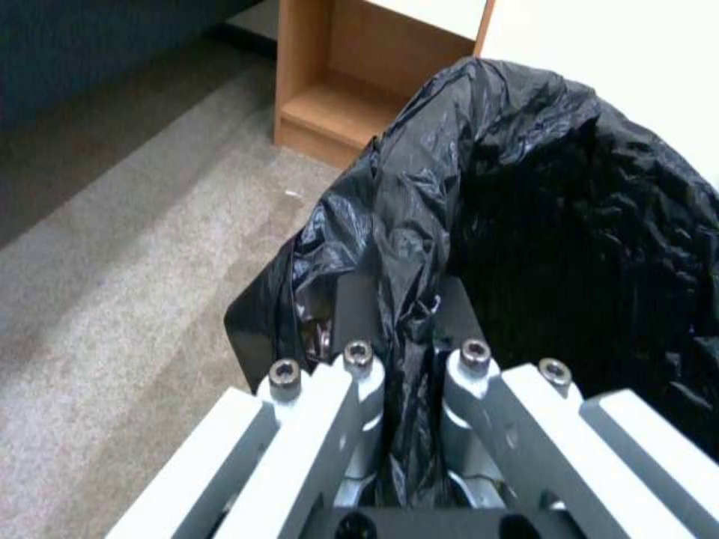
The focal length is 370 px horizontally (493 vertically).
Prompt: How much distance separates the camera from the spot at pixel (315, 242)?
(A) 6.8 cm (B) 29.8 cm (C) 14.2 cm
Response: C

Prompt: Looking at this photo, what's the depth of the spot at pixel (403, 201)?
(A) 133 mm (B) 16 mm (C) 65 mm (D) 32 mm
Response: A

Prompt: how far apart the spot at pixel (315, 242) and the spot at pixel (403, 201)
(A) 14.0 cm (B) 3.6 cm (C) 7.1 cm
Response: B

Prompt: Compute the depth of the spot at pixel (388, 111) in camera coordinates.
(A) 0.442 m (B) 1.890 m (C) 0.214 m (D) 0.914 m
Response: D

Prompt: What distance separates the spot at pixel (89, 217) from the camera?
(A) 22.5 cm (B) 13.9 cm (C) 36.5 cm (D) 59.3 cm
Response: D

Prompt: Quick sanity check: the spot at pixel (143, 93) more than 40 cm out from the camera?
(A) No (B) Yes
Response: B

